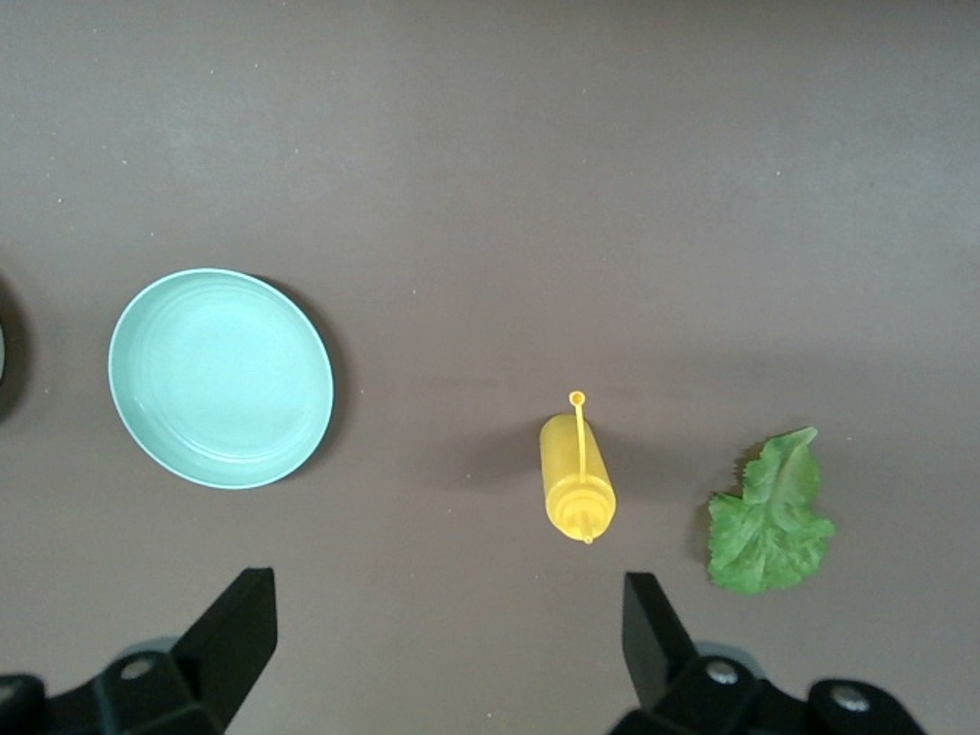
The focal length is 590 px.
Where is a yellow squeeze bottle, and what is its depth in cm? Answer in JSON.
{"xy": [579, 498], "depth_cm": 39.0}
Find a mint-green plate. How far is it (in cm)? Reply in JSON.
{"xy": [219, 368], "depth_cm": 53.1}
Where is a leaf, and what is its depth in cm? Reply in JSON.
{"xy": [767, 542], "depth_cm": 54.6}
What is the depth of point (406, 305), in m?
0.515
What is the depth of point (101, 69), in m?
0.479
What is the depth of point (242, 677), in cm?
13.1
